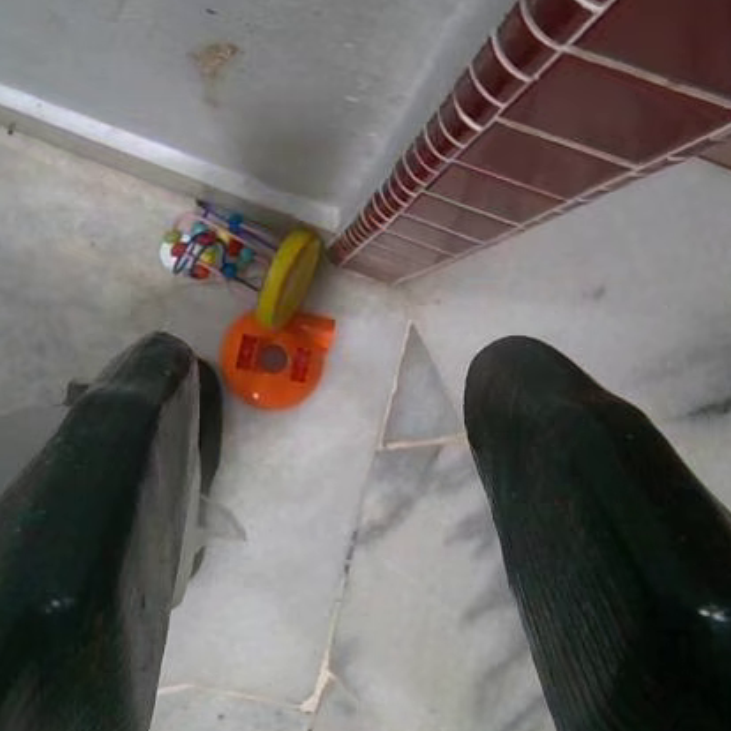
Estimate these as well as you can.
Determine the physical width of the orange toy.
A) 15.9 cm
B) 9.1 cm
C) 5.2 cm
B)
